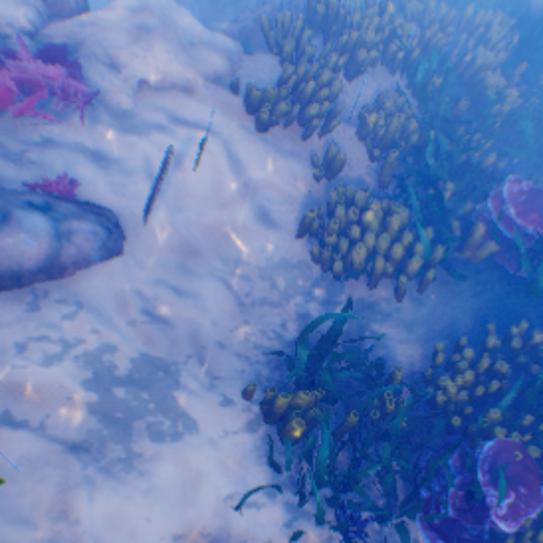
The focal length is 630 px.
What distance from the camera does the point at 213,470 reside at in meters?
6.47

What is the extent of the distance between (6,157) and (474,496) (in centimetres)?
658

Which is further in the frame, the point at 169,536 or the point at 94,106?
the point at 94,106

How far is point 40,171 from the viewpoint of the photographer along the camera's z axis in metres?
8.02

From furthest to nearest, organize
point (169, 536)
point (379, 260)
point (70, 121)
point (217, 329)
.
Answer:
1. point (70, 121)
2. point (379, 260)
3. point (217, 329)
4. point (169, 536)

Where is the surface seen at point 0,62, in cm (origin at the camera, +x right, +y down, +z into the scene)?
(-325, -244, 882)

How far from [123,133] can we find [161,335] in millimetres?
2925

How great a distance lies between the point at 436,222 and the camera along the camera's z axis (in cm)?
936

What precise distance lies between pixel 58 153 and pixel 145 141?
43.4 inches

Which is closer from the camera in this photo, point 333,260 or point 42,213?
point 42,213

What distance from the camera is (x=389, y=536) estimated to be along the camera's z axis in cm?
664

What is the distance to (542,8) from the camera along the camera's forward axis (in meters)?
15.8

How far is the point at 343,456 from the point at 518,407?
2.45 metres

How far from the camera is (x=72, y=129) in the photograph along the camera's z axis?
8.59 metres

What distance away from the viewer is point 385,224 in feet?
28.2

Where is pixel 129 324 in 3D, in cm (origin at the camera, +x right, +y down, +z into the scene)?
(-153, 63, 719)

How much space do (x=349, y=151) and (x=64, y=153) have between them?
399 centimetres

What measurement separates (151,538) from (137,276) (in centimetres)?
302

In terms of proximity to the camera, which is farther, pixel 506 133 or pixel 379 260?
pixel 506 133

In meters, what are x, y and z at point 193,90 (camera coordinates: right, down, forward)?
(-1.01, -2.39, 9.53)

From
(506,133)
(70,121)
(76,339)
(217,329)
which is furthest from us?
(506,133)

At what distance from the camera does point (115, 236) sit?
764 cm

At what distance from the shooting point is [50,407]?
20.6 feet
